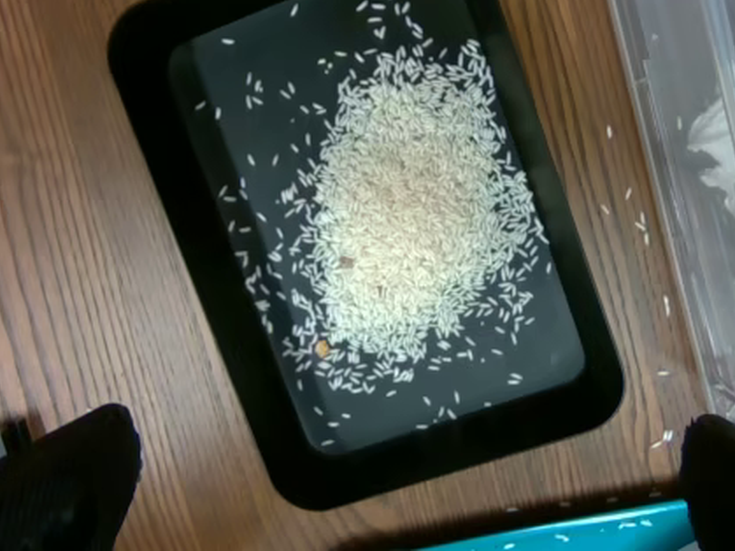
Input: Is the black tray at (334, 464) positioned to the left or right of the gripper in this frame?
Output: left
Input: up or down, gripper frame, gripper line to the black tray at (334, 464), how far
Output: down: 18.9 cm
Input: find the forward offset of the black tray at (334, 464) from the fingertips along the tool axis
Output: 16.5 cm
